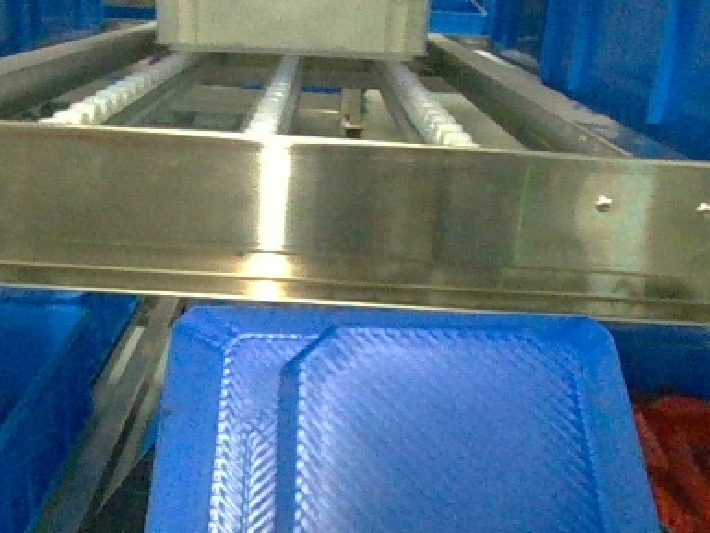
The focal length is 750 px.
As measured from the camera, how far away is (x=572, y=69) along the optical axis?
0.708 m

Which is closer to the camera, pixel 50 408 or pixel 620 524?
pixel 620 524

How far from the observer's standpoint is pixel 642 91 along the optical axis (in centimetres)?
56.1

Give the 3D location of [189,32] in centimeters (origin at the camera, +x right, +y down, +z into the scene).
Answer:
(-22.7, -32.1, 101.5)

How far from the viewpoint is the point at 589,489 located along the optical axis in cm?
6.5

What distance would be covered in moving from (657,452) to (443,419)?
996 mm

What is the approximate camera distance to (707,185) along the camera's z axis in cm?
42.0

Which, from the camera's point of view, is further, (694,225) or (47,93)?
(47,93)

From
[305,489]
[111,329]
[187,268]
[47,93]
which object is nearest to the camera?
[305,489]

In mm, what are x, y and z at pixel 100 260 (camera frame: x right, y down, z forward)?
(-148, -3, 427)

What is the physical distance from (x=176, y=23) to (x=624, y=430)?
1.037 meters

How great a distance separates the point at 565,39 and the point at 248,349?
2.548 feet

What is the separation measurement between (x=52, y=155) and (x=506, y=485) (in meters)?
0.390

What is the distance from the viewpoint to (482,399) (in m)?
0.067

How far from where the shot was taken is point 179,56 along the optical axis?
0.985m

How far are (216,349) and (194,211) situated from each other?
1.182 ft

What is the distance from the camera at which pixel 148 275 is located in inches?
16.99

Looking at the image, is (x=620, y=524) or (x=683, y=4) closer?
(x=620, y=524)

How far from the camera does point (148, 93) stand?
0.754 m

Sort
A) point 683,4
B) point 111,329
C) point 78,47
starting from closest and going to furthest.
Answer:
point 683,4
point 78,47
point 111,329

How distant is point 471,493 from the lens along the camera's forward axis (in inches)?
2.49

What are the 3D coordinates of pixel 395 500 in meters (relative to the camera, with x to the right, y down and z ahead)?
(0.003, 0.020, 0.062)
